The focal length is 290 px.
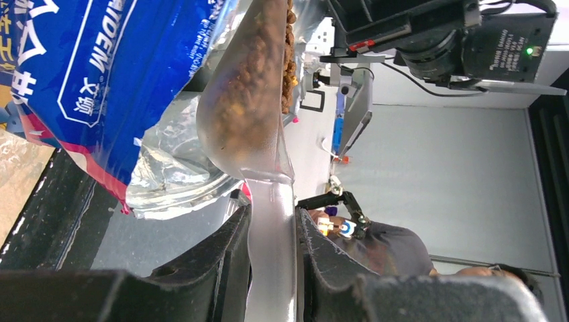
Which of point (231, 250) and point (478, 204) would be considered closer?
point (231, 250)

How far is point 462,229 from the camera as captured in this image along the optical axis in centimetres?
275.2

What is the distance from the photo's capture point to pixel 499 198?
2.77 meters

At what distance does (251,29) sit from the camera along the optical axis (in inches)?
5.17

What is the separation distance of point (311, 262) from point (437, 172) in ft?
10.85

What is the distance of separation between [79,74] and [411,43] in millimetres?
240

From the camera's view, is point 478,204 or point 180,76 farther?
point 478,204

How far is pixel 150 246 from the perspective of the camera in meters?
0.50

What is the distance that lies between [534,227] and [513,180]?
1.511ft

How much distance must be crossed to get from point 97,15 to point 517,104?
3.82m

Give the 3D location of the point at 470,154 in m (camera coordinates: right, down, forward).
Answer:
(1.889, -0.095, 2.982)

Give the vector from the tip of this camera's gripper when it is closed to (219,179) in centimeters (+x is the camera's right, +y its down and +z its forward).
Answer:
(-4.2, -1.3, 6.0)

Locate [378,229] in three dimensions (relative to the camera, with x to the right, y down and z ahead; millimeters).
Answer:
(334, 246, 1070)

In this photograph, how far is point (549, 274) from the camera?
7.945 feet

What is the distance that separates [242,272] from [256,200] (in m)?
0.03

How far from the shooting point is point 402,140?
3.21 meters

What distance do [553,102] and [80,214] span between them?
362.5 cm

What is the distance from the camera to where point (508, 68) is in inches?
9.74

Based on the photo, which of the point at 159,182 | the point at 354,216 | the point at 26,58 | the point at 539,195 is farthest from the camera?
the point at 539,195

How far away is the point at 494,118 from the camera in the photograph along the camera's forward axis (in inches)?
120.19

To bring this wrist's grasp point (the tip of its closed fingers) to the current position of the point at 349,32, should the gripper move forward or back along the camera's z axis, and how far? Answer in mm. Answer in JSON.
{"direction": "forward", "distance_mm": 86}

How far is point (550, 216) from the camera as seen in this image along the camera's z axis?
8.401ft

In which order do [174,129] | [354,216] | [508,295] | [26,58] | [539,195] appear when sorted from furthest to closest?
[539,195] > [354,216] > [174,129] > [26,58] > [508,295]

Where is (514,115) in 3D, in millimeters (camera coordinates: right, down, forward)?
(2390, -507, 3012)

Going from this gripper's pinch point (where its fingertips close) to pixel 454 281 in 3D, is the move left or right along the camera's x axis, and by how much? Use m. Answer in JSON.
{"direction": "right", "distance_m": 0.027}

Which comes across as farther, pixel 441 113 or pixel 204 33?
pixel 441 113

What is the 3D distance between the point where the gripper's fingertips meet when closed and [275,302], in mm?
43
